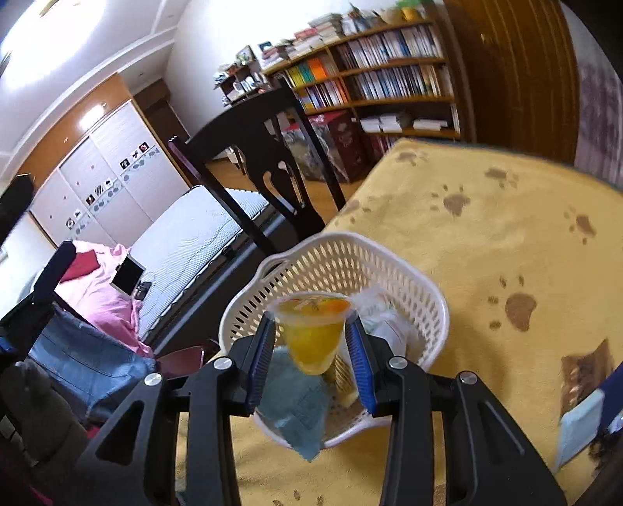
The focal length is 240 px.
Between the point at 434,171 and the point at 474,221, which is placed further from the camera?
the point at 434,171

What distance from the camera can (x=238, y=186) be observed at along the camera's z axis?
2.906 m

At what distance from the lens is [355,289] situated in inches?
10.22

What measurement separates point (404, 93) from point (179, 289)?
1.841 m

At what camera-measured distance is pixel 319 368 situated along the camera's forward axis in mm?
122

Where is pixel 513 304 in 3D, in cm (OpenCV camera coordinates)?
(20.7, 4.9, 17.5)

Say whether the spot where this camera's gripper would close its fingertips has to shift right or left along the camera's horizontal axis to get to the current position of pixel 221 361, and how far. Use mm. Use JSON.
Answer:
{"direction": "left", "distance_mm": 33}

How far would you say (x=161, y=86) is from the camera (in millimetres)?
3540

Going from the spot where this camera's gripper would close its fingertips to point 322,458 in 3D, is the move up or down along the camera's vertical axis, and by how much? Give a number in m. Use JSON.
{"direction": "down", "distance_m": 0.146}

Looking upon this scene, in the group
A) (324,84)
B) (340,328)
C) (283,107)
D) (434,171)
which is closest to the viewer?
(340,328)

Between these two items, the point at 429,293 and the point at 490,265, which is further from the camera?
the point at 490,265

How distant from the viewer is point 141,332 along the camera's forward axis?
1.007 meters

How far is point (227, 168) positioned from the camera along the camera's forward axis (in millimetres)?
3805

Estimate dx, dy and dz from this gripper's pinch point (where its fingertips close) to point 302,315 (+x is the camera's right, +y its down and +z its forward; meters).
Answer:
(-0.005, -0.007, -0.014)

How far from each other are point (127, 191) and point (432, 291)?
4.127m

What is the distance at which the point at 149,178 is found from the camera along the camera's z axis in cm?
304.4

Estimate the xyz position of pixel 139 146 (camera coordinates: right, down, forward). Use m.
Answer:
(-2.675, -1.718, 2.759)

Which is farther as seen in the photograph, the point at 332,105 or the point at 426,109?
the point at 332,105

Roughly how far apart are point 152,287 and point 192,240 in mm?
407

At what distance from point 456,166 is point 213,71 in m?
3.622

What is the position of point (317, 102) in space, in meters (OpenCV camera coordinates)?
(0.065, -1.361, 1.808)

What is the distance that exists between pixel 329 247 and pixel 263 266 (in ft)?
0.228

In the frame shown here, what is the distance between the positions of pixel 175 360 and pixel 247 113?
864mm

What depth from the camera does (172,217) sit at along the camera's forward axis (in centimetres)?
197.8

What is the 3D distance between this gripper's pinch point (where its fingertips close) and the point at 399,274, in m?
0.099

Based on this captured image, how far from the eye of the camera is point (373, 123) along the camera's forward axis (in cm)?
156.8

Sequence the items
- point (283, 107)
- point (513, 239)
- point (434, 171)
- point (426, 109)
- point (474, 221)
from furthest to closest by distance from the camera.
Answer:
point (426, 109)
point (283, 107)
point (434, 171)
point (474, 221)
point (513, 239)
